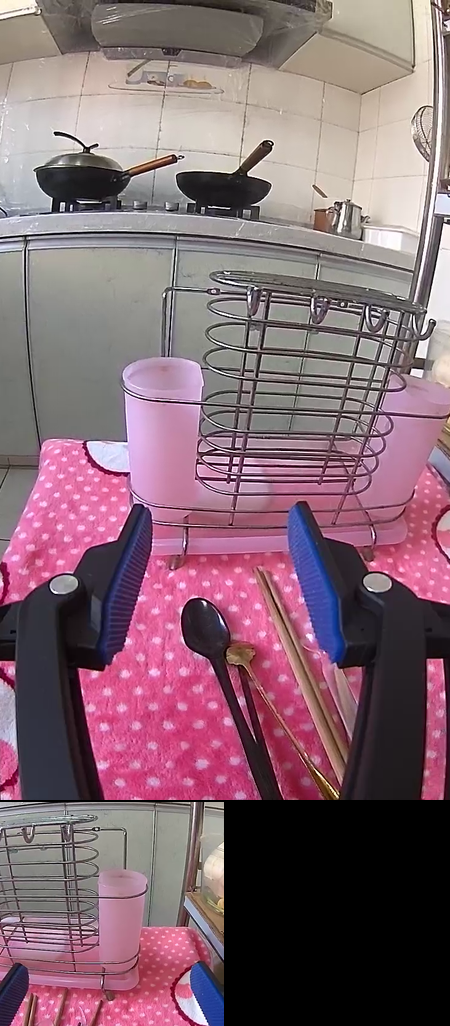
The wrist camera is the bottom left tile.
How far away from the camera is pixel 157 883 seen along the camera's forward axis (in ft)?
3.598

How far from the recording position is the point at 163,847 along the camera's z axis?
39.73 inches

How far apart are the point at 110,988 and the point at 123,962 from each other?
4.0cm

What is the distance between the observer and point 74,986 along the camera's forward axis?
0.302 metres

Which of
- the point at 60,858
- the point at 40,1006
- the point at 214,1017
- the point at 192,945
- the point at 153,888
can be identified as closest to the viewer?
the point at 214,1017

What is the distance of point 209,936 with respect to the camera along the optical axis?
1.526ft

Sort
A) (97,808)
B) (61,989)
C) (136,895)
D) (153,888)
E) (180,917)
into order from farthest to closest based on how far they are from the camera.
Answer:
1. (153,888)
2. (97,808)
3. (180,917)
4. (61,989)
5. (136,895)

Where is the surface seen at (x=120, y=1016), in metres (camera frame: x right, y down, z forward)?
(0.012, 0.140, 0.289)

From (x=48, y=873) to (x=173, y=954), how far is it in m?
0.800

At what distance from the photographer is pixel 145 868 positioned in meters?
1.054

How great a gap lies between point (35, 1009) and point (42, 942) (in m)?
0.114

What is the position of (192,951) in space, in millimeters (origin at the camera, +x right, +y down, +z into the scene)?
(143, 69, 385)

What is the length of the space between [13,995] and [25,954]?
0.261 metres

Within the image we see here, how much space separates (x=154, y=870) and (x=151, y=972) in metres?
0.775

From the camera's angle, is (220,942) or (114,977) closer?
(114,977)

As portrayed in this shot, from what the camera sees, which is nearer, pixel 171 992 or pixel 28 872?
pixel 171 992

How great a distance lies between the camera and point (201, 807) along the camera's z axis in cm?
49.2

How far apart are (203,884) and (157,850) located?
1.811 feet

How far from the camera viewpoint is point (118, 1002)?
31.0cm

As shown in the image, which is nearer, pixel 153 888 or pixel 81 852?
pixel 81 852

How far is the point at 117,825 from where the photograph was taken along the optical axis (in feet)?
3.109

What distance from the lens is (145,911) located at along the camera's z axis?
3.844 ft

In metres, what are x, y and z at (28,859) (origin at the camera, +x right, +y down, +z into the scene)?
(-0.391, -0.250, 0.989)
